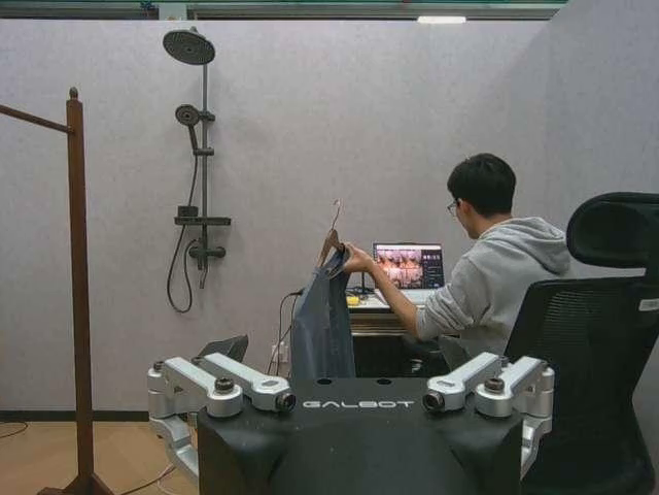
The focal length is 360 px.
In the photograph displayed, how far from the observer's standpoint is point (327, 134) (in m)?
1.934

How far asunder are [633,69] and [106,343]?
2.773 m

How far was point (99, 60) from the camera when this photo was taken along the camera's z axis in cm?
191.6

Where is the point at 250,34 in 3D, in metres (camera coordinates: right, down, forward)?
(-0.423, -1.072, 1.915)

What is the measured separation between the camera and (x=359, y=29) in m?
1.914

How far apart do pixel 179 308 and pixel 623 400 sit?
1.903 meters

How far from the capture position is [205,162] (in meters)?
1.889

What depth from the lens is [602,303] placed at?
0.834 metres

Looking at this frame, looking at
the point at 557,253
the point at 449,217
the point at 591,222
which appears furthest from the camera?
the point at 449,217

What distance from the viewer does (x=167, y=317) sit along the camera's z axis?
1.946 metres

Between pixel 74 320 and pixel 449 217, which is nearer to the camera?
pixel 74 320

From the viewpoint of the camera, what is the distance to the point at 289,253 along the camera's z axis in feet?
6.363

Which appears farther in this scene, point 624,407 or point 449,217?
point 449,217

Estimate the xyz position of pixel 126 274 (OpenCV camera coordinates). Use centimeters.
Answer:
(-111.1, 22.5, 194.2)

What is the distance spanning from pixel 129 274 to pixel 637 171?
2398 millimetres

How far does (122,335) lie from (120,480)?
692 mm

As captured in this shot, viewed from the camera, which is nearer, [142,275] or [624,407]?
[624,407]

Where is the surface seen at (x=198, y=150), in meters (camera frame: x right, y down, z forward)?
(-0.683, -0.436, 1.859)

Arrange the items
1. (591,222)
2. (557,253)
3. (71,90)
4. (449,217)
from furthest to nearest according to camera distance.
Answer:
(449,217), (71,90), (557,253), (591,222)

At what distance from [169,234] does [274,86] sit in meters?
0.984

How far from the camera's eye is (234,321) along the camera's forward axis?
1.945 metres

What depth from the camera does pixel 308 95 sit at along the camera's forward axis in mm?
1929

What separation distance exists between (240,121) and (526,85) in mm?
1569
